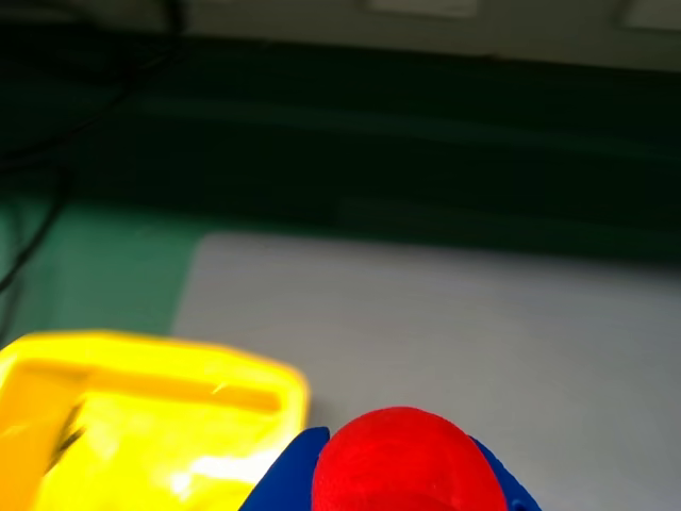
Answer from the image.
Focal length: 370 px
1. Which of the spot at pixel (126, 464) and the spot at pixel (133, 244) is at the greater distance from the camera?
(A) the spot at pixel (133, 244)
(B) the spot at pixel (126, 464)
A
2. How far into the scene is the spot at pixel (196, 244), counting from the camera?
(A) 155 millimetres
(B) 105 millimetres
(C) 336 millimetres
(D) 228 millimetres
D
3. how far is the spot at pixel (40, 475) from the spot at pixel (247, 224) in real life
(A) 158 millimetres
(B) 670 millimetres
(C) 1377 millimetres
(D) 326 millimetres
A
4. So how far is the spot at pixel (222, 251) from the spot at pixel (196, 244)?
18 millimetres
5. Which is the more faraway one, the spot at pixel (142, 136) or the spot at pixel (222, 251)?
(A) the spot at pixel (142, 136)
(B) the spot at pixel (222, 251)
A
